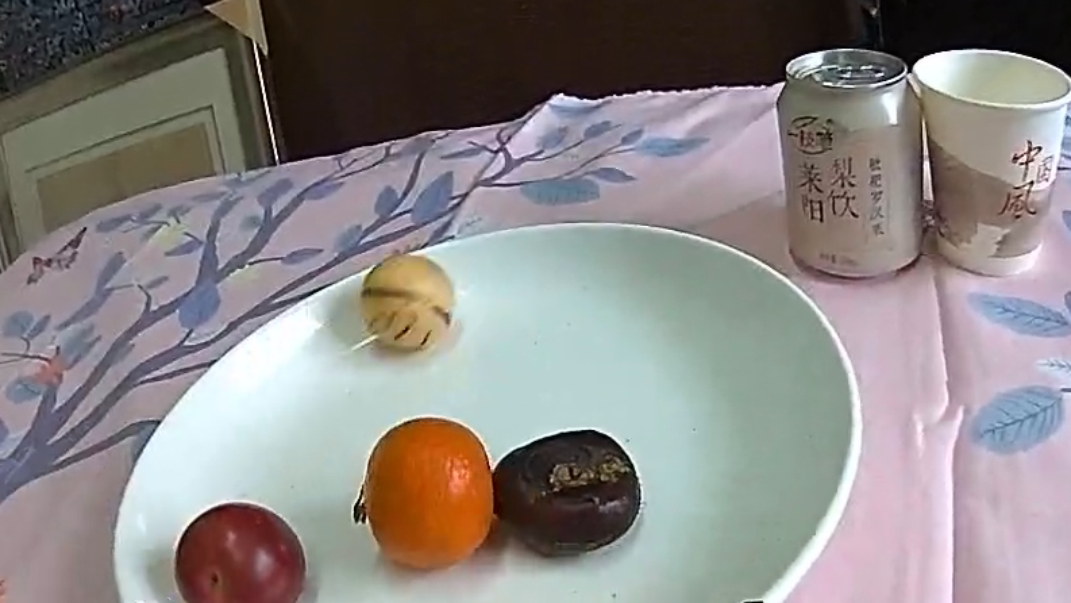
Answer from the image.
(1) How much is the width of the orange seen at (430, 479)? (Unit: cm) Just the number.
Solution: 3.9
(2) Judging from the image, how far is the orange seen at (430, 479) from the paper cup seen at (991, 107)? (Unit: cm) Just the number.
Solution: 25.0
